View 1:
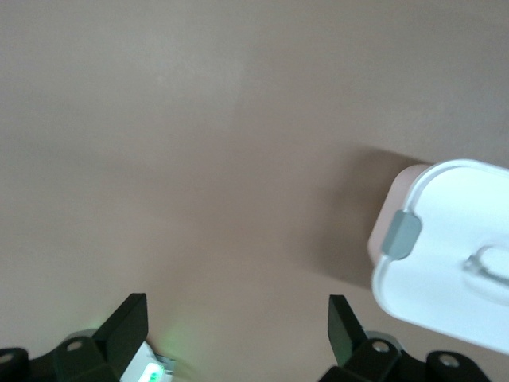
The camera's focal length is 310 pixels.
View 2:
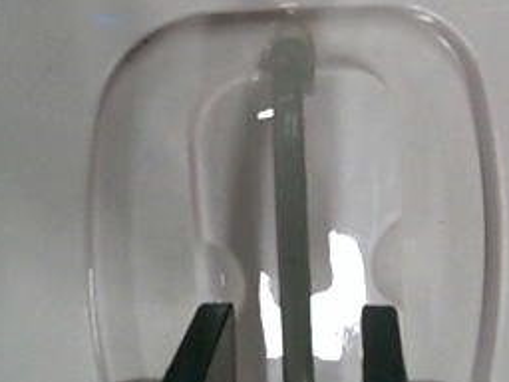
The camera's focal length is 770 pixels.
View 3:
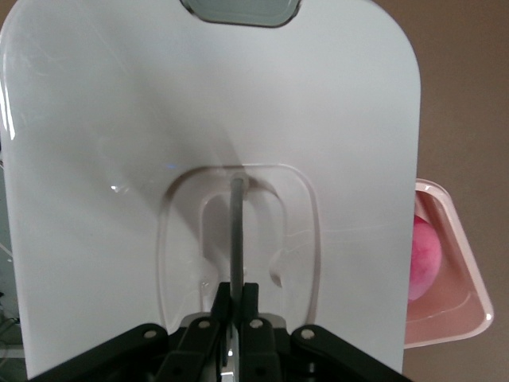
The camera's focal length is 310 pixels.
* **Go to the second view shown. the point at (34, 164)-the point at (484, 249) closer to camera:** point at (34, 164)
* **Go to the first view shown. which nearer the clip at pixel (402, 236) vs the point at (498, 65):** clip at pixel (402, 236)
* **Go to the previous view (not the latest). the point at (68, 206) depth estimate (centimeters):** 17.1
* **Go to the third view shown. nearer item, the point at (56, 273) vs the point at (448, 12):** point at (56, 273)
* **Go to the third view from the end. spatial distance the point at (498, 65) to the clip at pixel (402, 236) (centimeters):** 33.7
